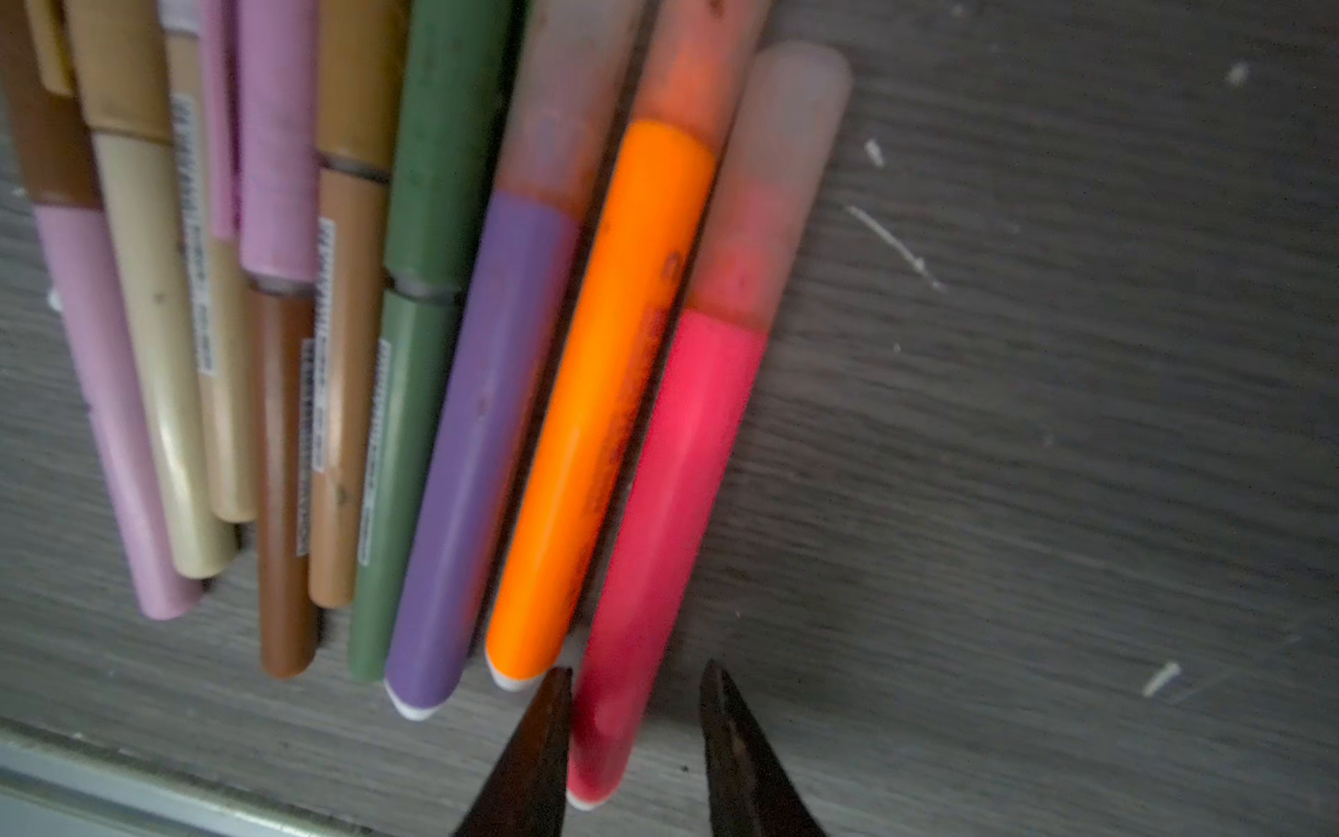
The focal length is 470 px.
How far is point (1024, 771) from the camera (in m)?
0.100
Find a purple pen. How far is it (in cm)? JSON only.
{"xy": [485, 434], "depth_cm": 8.2}
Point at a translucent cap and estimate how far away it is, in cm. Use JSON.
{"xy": [775, 181], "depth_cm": 6.9}
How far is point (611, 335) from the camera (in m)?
0.074
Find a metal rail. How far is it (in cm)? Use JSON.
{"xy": [109, 783], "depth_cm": 13.0}
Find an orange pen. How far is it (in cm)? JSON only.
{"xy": [609, 406], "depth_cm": 7.8}
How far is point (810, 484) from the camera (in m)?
0.091
